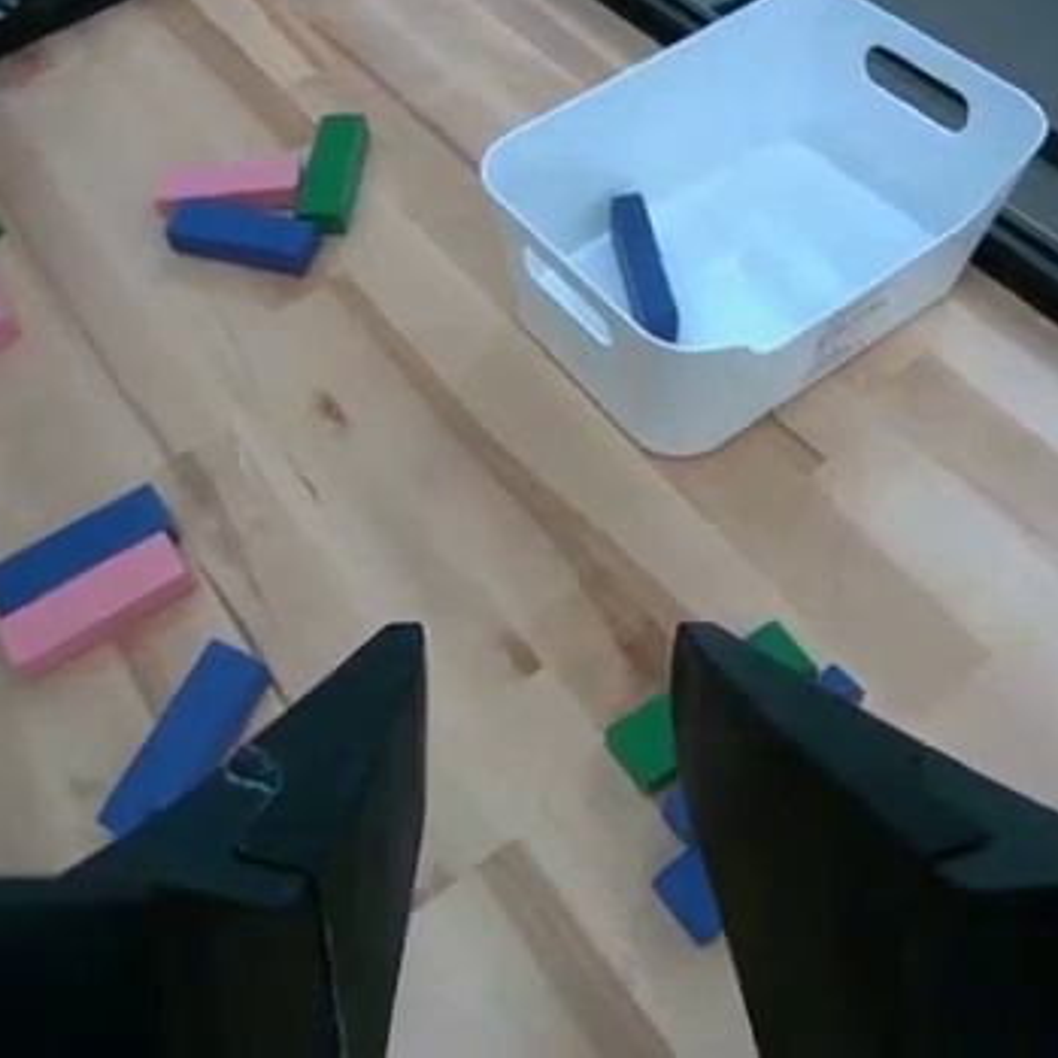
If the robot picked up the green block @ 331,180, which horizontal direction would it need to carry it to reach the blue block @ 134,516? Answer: left
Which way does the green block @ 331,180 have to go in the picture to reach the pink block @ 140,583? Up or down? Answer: down
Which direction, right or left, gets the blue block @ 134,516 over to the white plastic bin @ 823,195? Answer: right
